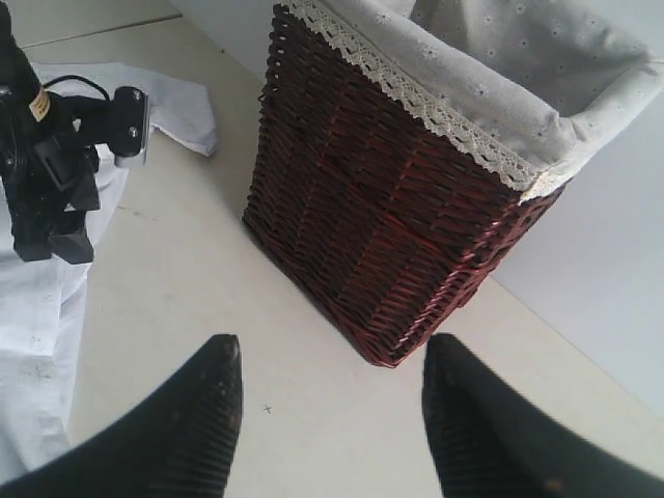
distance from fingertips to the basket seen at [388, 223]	0.36 meters.
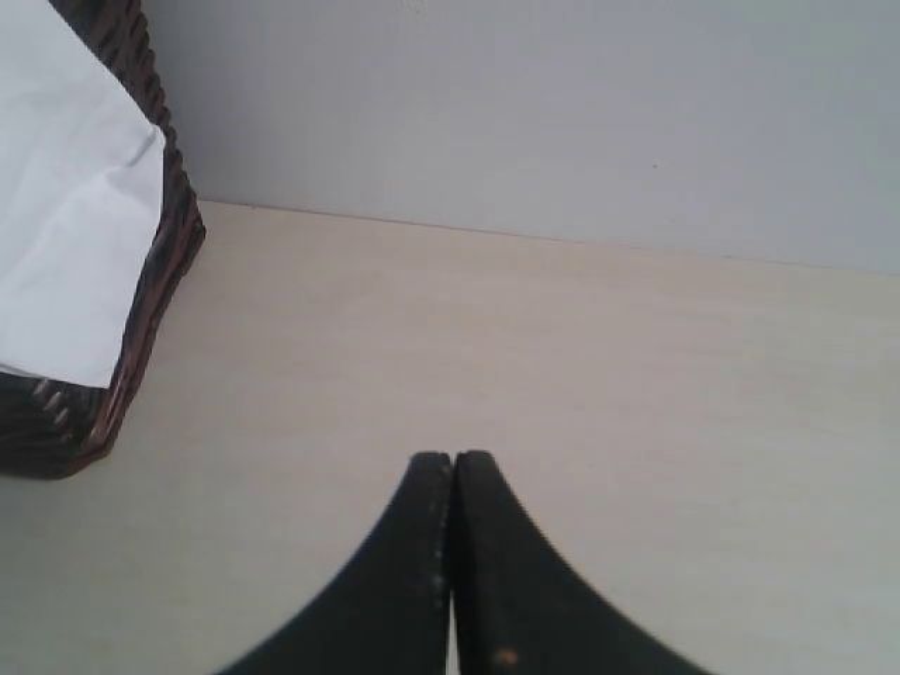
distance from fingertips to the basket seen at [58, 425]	0.32 meters.
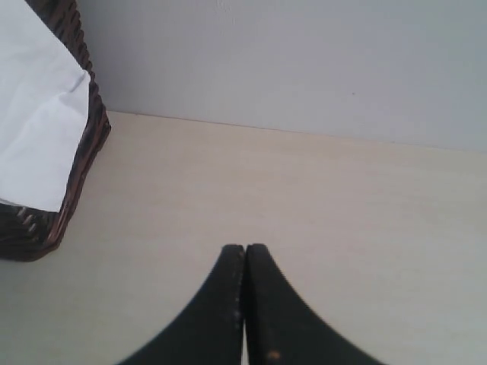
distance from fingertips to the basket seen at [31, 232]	0.32 meters.
